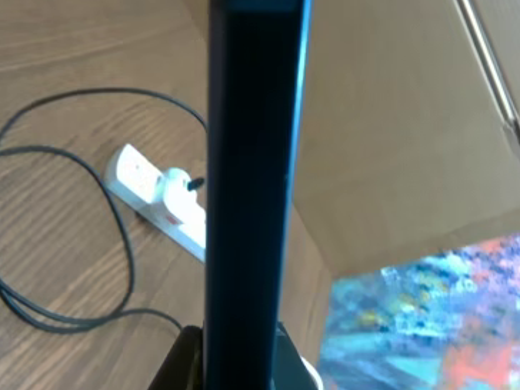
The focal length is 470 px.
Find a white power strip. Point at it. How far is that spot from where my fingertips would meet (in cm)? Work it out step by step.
Where the fingertips would meet: at (210, 350), depth ≈ 9.5 cm
White power strip: at (149, 189), depth ≈ 55.0 cm
Ahead = object depth - fingertip depth = 55.0 - 9.5 = 45.5 cm
Right of the fingertips ≈ -7.7 cm
Down from the fingertips ≈ -2.9 cm
Straight-line distance = √(ahead² + right² + down²) = √(45.5² + (-7.7)² + (-2.9)²) = 46.2 cm
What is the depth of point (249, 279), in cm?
6.3
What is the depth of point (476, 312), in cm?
102.8
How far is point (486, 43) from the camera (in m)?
0.802
